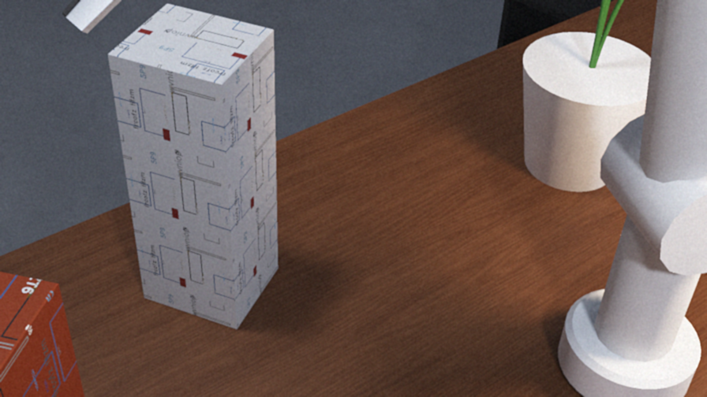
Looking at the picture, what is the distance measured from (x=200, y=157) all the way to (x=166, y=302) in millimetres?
146

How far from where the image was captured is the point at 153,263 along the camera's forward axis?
0.651 meters

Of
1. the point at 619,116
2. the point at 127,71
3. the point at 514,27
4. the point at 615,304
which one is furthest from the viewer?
the point at 514,27

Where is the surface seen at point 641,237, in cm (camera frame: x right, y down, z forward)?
(16.8, 2.3, 55.2)

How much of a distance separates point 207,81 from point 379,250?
0.802 feet

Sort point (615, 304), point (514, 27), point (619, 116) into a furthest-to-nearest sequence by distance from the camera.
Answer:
1. point (514, 27)
2. point (619, 116)
3. point (615, 304)

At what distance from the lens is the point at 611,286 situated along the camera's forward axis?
1.950 feet

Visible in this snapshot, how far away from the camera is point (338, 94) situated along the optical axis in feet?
8.205

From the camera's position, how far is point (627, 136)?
549 millimetres

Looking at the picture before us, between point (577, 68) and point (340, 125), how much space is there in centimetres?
21.7

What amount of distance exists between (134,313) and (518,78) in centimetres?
45.1

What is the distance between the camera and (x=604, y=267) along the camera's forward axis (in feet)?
2.372

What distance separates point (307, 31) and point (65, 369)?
92.31 inches

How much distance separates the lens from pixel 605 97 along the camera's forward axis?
72.5cm

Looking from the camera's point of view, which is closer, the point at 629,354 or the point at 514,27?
the point at 629,354

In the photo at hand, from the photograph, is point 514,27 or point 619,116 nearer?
point 619,116

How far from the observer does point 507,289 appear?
0.701 metres

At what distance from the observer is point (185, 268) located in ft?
2.103

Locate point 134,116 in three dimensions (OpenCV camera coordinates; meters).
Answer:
(-0.132, -0.050, 0.571)

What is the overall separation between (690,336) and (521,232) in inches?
6.55

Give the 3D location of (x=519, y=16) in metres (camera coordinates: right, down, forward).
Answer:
(0.262, -0.289, 1.499)

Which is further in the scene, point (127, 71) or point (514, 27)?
point (514, 27)

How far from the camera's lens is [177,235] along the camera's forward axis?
0.623m
